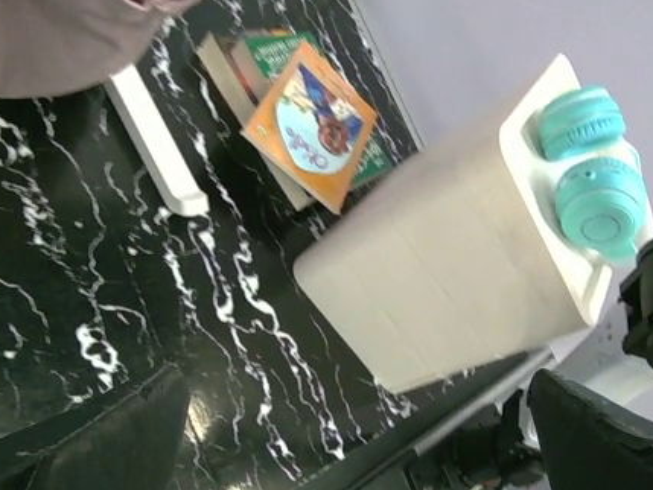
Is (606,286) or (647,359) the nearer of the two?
(647,359)

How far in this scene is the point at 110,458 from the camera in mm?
101

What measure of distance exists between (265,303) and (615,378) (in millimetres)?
337

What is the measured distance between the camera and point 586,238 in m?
0.53

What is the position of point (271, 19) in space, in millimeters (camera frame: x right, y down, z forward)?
(-71, -298, 814)

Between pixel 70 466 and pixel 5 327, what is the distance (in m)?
0.42

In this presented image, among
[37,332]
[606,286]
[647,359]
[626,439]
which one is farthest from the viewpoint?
[606,286]

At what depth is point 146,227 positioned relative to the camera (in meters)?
0.56

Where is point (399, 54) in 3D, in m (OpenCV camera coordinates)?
(0.126, -0.324, 1.031)

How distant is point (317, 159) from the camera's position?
0.66 m

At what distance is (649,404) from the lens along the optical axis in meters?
0.87

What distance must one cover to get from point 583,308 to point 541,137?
0.18 metres

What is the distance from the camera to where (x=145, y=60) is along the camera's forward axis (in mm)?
646

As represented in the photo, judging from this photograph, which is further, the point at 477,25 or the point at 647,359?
the point at 477,25

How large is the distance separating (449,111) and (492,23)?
14.9 centimetres

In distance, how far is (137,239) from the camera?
551 mm

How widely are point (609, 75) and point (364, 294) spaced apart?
1.642 feet

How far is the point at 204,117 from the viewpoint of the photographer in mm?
664

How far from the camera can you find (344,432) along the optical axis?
1.987 ft

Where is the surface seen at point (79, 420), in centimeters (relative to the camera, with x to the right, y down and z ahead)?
(-4.0, 2.9, 9.7)

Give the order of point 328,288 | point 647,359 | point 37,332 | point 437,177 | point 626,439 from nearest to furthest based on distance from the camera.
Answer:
point 626,439 < point 647,359 < point 37,332 < point 437,177 < point 328,288

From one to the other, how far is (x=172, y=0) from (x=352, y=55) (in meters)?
0.57
